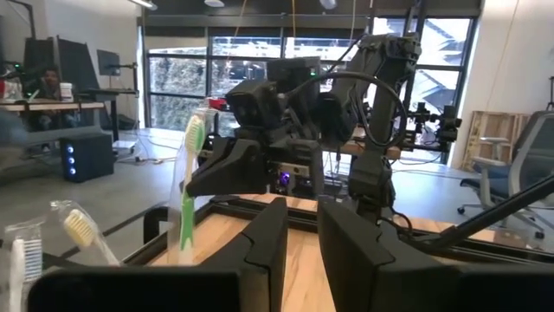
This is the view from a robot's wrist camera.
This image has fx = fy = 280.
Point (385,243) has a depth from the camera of 0.07 metres.
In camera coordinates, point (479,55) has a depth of 3.67 metres.
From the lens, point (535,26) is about 3.39 metres away.
